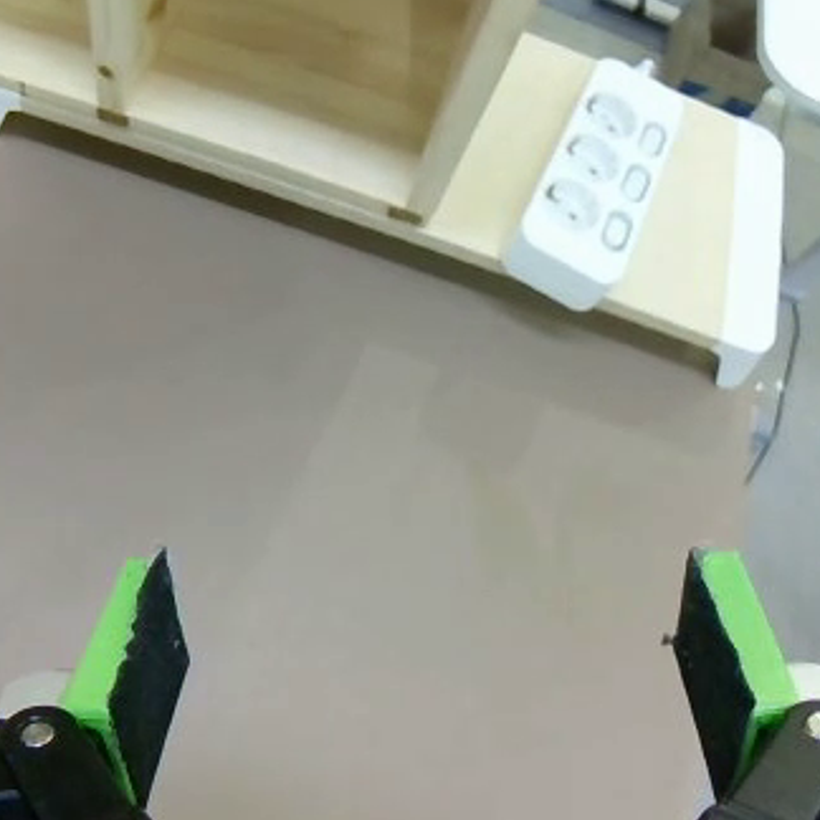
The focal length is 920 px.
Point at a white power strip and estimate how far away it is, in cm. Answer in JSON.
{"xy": [570, 251], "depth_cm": 53.0}
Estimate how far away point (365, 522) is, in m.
0.534
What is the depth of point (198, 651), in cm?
48.3
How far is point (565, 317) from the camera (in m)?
0.622
